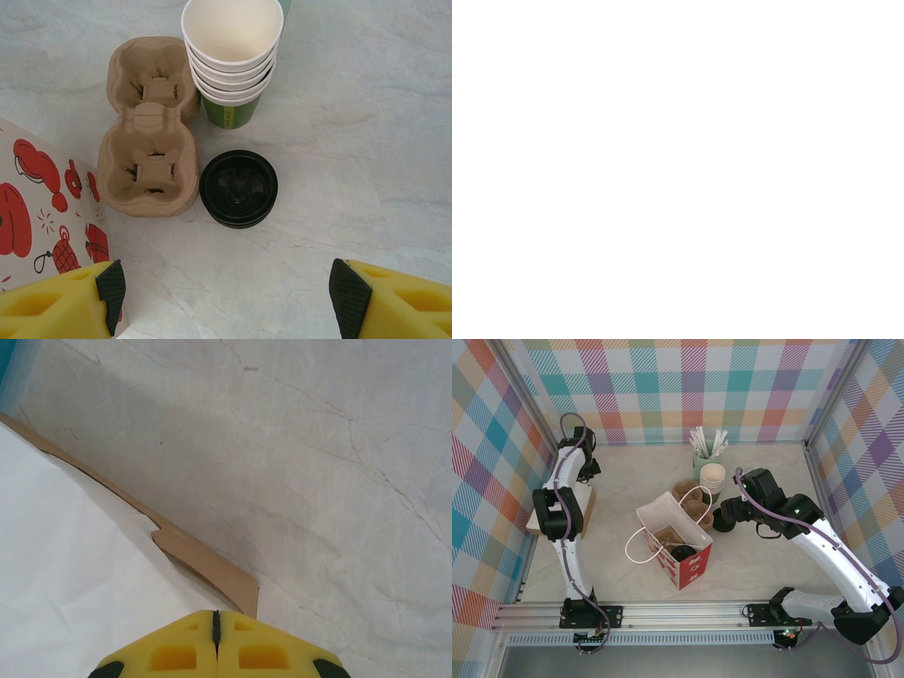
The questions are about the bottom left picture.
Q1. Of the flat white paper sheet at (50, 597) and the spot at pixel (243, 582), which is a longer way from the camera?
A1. The spot at pixel (243, 582)

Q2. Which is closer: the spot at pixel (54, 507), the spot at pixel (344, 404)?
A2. The spot at pixel (54, 507)

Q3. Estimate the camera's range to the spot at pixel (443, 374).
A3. Approx. 0.166 meters

